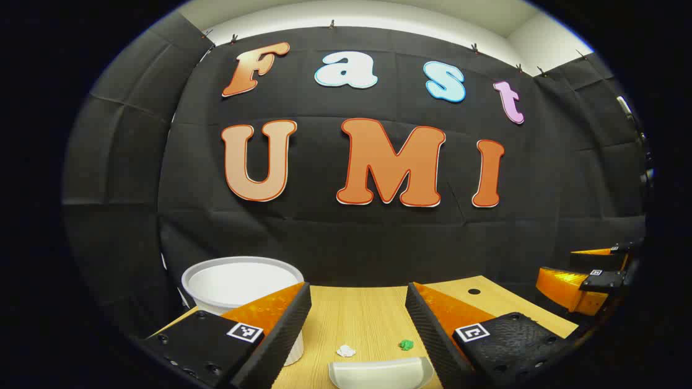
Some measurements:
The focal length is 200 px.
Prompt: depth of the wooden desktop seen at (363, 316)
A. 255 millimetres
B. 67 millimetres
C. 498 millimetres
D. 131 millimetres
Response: C

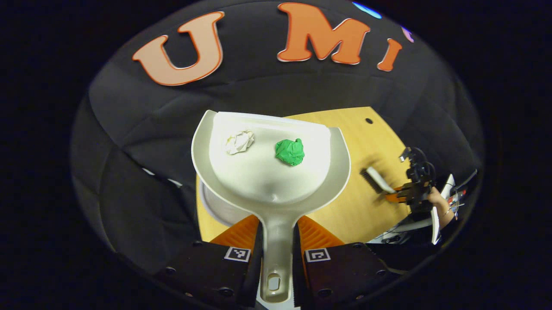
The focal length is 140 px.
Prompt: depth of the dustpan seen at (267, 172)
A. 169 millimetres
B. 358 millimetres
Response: A

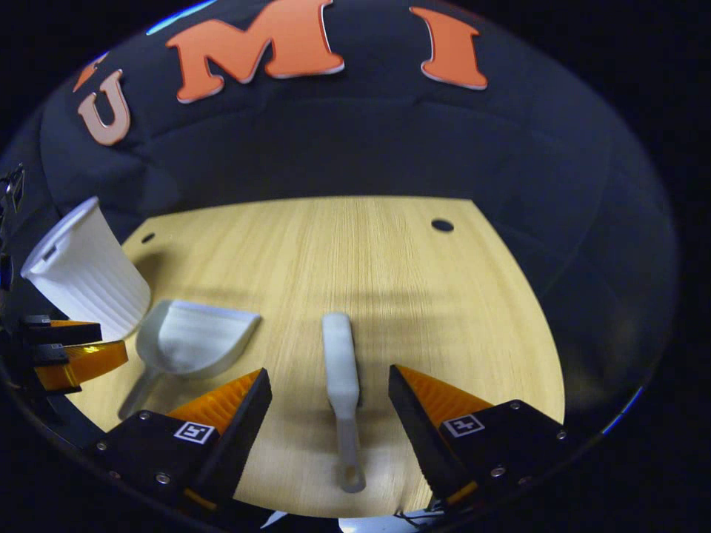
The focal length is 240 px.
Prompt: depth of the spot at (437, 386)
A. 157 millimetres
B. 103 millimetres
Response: B

